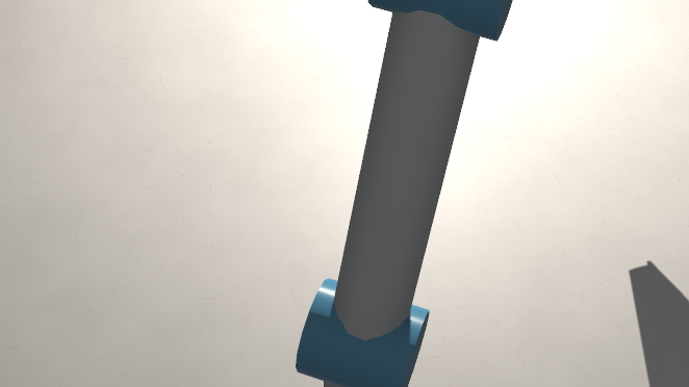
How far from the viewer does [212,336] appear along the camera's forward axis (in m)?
0.824

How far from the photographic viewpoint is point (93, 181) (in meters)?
0.913

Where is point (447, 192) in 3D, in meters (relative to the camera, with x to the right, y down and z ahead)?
(0.093, 0.000, 0.918)

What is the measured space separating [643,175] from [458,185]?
0.177m

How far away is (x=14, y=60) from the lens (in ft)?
3.269

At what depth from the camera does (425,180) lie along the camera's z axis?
1.754 feet

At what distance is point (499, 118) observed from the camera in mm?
974

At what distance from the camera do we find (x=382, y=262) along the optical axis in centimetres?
55.8

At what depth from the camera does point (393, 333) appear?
23.04 inches

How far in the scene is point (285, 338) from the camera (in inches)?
32.47

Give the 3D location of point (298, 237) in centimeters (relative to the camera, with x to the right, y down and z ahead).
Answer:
(-4.0, 3.9, 88.4)

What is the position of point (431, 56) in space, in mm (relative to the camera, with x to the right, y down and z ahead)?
(43, -67, 497)

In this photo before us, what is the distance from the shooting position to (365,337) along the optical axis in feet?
1.917
